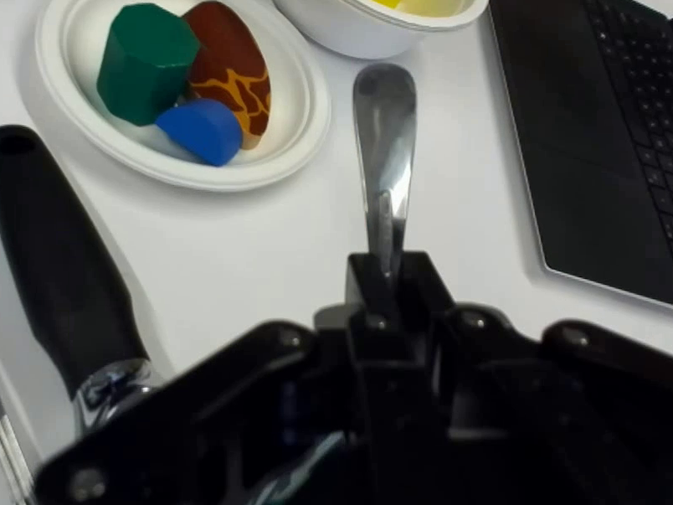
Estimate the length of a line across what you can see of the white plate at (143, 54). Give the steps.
Real size: about 14.9 cm
Edge pixels: (50, 0), (315, 153)
Size in the image = sqrt((315 - 50)^2 + (153 - 0)^2) = 306 px
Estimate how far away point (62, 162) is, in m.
0.272
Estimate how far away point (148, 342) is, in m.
0.246
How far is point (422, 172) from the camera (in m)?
0.364
